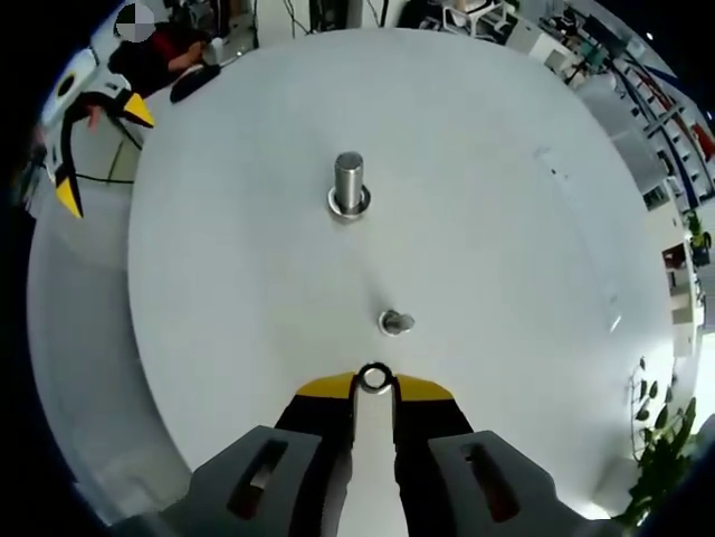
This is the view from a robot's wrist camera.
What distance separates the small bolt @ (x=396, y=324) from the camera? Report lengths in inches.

Approx. 6.9 in.

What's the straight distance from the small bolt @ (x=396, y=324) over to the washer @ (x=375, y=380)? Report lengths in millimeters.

Approx. 55 mm.

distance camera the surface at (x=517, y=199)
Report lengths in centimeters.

Approx. 22.6 cm.

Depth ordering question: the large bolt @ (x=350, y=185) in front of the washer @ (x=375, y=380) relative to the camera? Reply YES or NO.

NO.

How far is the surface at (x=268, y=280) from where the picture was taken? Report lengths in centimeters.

Approx. 18.9 cm.

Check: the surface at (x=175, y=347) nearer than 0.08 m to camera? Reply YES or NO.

NO.

